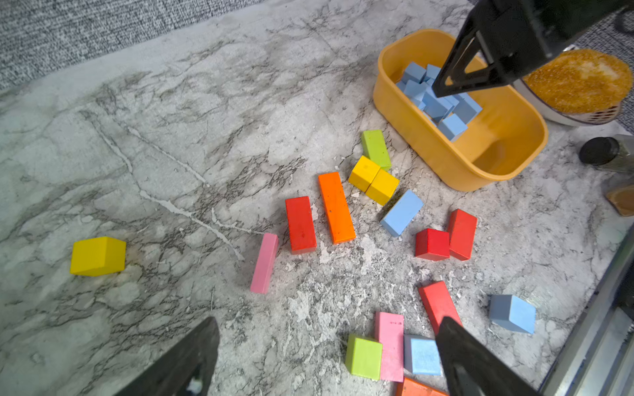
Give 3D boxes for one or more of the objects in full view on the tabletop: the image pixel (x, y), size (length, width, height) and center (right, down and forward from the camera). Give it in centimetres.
1. green block: [364, 355]; [3.2, 3.1, 3.0]; [4.5, 14.9, 22.4] cm
2. yellow block: [97, 256]; [3.4, 3.3, 2.9]; [-22.1, 5.9, 23.5] cm
3. pink block: [389, 331]; [5.7, 2.9, 1.6]; [7.6, 14.8, 23.6] cm
4. red block: [432, 244]; [3.2, 3.1, 2.9]; [14.1, 5.6, 27.1] cm
5. yellow block: [384, 185]; [3.0, 2.9, 2.9]; [8.4, -1.0, 29.3] cm
6. yellow block: [365, 171]; [3.1, 2.8, 3.0]; [6.1, -2.7, 29.7] cm

